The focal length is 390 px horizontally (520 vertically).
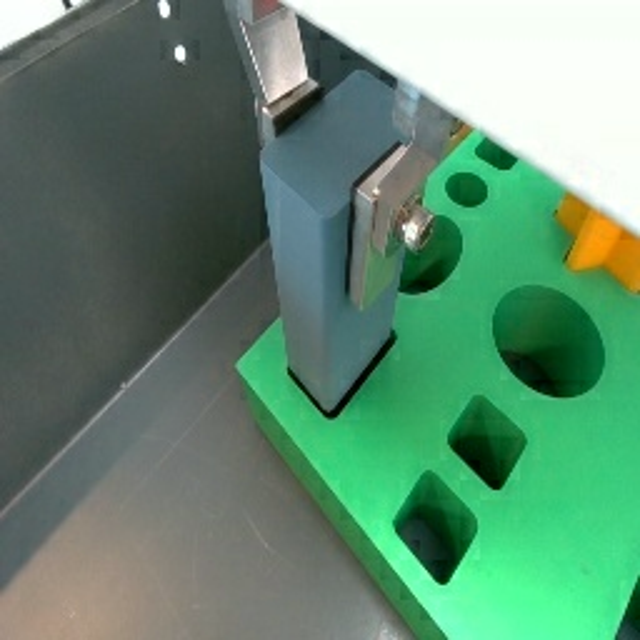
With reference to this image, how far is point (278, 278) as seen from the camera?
146 mm

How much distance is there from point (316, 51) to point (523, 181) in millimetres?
167

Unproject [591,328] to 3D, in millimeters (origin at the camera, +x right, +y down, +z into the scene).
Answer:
(145, 4, 201)

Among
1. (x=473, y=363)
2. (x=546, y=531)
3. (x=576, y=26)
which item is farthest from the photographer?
(x=473, y=363)

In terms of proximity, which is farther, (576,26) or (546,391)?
(546,391)

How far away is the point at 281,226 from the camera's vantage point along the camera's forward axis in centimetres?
12.5

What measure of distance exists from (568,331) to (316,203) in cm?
18.1

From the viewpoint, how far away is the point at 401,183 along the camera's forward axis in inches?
4.21

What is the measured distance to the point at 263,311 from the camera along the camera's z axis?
0.931 feet

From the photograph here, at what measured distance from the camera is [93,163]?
0.716ft

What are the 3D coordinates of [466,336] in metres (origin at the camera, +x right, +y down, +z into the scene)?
(0.080, 0.006, 0.202)

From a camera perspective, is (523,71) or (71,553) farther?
(71,553)

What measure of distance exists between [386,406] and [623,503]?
0.100 m

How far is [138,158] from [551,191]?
25.6 centimetres

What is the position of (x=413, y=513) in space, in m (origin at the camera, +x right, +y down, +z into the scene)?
(0.053, 0.077, 0.204)

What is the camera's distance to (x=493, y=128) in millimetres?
66

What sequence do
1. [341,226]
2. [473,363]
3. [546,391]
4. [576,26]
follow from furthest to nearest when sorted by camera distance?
[546,391], [473,363], [341,226], [576,26]

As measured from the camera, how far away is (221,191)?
27.8 centimetres

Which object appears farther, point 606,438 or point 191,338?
point 191,338

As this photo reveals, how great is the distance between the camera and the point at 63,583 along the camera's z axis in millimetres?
210

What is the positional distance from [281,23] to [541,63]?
3.25 inches

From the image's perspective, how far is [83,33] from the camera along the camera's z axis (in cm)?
20.1

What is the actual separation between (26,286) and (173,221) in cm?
8.8
